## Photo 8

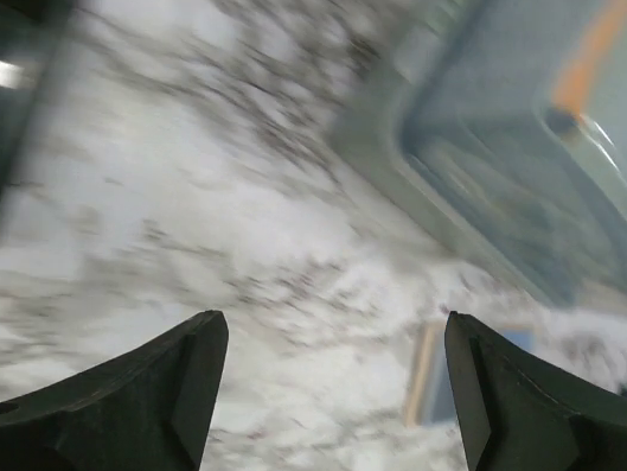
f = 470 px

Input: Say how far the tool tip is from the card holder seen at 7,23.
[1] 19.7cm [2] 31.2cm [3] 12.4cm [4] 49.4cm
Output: [1]
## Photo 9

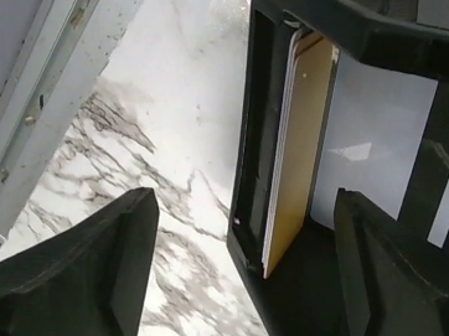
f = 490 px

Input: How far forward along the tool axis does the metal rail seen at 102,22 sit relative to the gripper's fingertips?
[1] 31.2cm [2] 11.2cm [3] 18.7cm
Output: [2]
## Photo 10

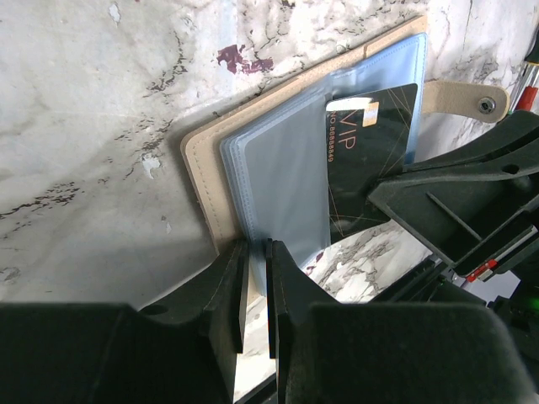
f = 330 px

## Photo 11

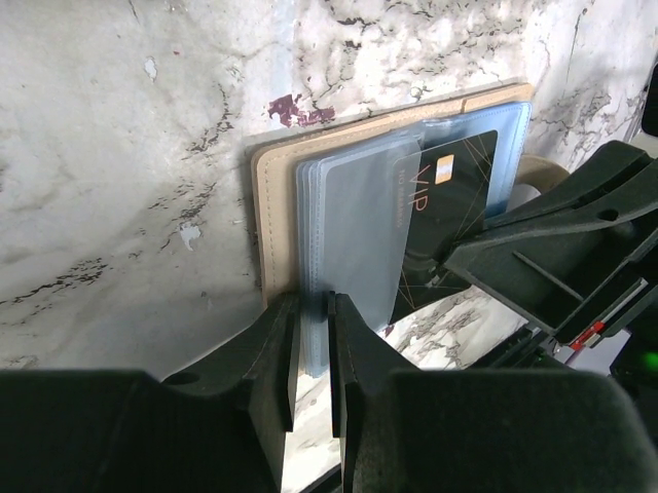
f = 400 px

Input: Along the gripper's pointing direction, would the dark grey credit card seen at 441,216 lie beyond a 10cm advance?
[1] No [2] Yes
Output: [1]
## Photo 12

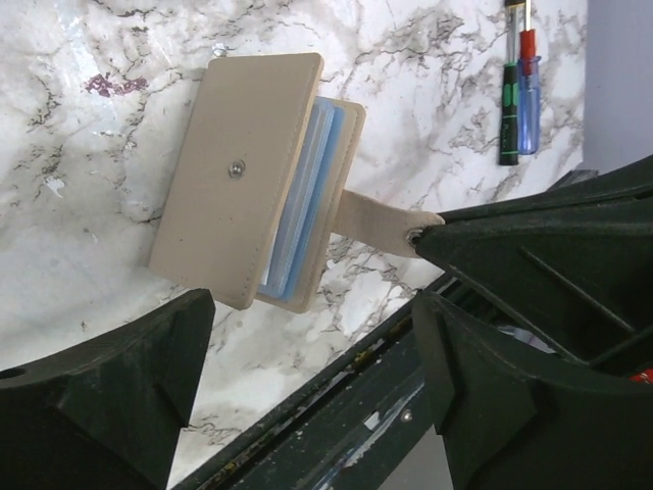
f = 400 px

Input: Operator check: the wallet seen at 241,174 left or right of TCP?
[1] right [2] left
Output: [2]
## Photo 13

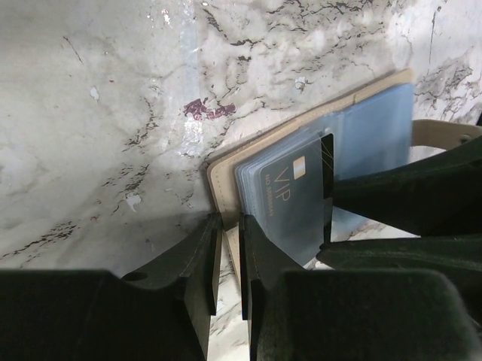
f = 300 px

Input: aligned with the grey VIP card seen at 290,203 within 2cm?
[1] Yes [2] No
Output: [2]
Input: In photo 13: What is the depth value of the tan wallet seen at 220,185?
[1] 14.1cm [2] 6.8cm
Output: [1]
